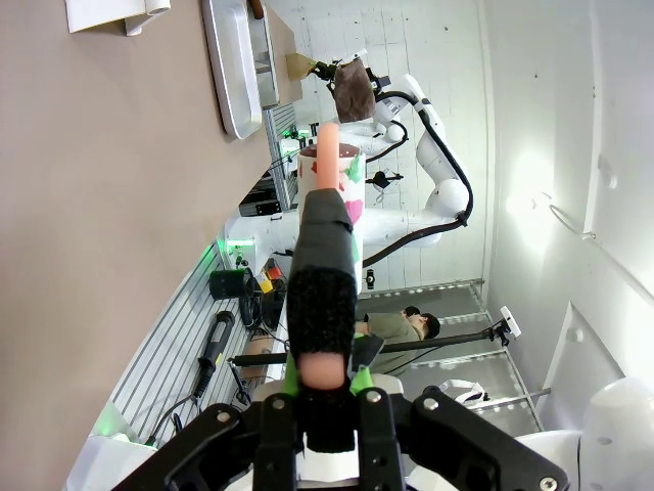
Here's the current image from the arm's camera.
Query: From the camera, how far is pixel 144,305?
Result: 39.8 centimeters.
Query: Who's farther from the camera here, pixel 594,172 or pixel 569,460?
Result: Pixel 594,172.
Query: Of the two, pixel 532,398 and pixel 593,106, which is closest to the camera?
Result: Pixel 593,106.
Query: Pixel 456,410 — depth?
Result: 10.0 centimeters.
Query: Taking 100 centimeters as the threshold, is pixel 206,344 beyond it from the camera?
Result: No.
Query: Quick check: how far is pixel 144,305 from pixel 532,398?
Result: 340.3 centimeters.
